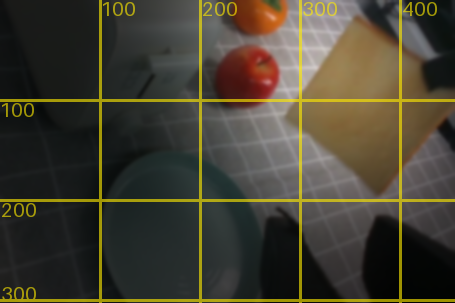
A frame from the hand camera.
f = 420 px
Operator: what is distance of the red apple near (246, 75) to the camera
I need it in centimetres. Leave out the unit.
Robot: 51.5
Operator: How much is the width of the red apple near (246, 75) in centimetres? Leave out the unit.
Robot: 8.2
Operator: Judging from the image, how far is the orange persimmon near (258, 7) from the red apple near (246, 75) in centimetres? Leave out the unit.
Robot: 15.5
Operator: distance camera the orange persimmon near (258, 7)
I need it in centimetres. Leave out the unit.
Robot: 61.4
